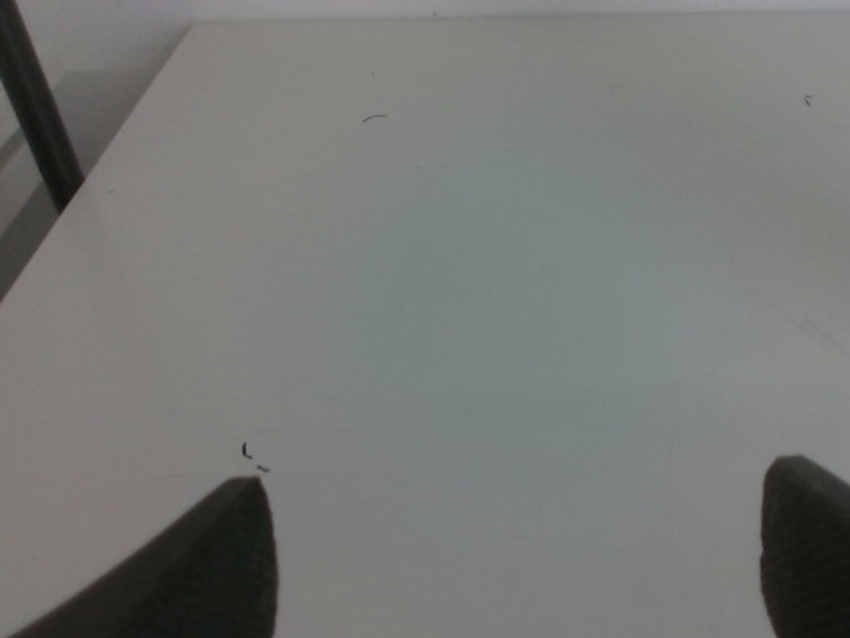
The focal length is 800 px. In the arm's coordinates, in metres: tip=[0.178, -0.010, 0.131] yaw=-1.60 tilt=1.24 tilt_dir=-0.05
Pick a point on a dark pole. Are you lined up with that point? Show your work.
Dark pole: pixel (30, 98)
Spot straight below the gripper: below the picture
Gap right in the picture: about -0.223 m
Gap up in the picture: about 0.297 m
Picture right, in the arm's axes = (cos(yaw), sin(yaw)) = (cos(-1.60), sin(-1.60)) = (-0.029, -1.000)
Picture up, in the arm's axes = (-sin(yaw), cos(yaw)) = (1.000, -0.029)
Move = gap right * picture right + gap up * picture up = -0.223 * (-0.029, -1.000) + 0.297 * (1.000, -0.029) = (0.303, 0.214) m
Goal = tip + move = (0.178, -0.010) + (0.303, 0.214) = (0.481, 0.204) m
Distance to move = sqrt(0.303^2 + 0.214^2) = 0.371 m
Lined up (within 0.02 m)? 0.371 >= 0.02, so no
